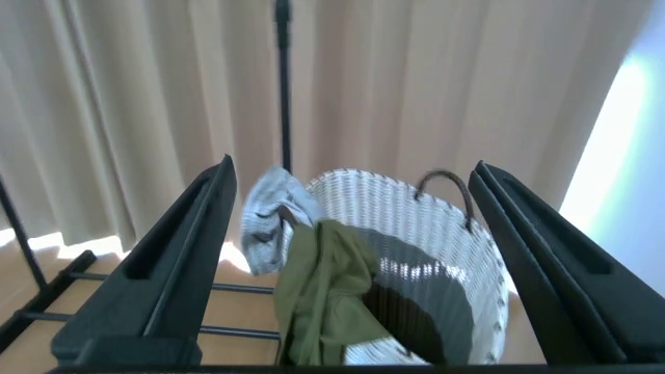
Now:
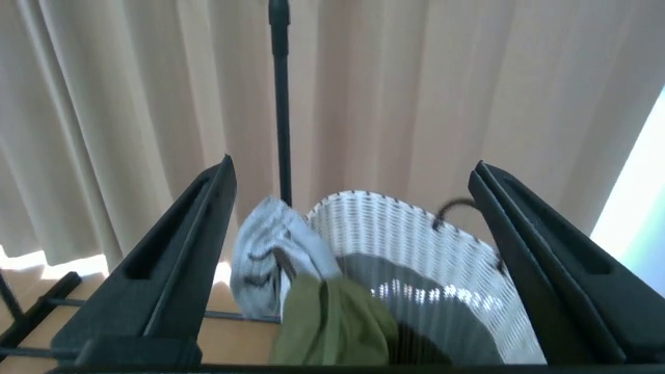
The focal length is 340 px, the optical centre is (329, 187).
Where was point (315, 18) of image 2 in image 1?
[312, 17]
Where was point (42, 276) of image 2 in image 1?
[58, 256]
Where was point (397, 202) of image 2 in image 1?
[385, 178]
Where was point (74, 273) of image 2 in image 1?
[89, 252]
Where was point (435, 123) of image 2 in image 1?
[420, 112]
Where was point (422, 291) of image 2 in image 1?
[406, 256]
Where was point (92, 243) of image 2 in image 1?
[107, 225]
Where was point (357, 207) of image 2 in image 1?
[350, 184]
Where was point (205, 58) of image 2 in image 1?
[214, 53]
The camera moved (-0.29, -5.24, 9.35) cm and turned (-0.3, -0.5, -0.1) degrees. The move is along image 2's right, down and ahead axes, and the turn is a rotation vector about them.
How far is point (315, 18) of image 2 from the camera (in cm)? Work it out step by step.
In image 1: (312, 17)
Lens distortion: small
Without the rotation = (312, 17) rotated by (0.3, 0.5, 0.1) degrees = (315, 15)
Shift in y = 15 − 18 = -3 px, too small to triangulate
Estimated depth ≈ 70.0 cm
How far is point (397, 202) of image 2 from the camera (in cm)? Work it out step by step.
In image 1: (385, 178)
Lens distortion: small
Without the rotation = (385, 178) rotated by (0.3, 0.5, 0.1) degrees = (388, 176)
Shift in y = 176 − 202 = -26 px
Pixels from centre = 176 − 187 = -11 px
Depth = (focal length × move down − pixels from centre × move ahead) / shift = (340 × (-5.24) − (-11) × 9.35) / (-26) = (-1781.6 − (-102.85)) / (-26) = -1678.75 / (-26) = 64.6 cm
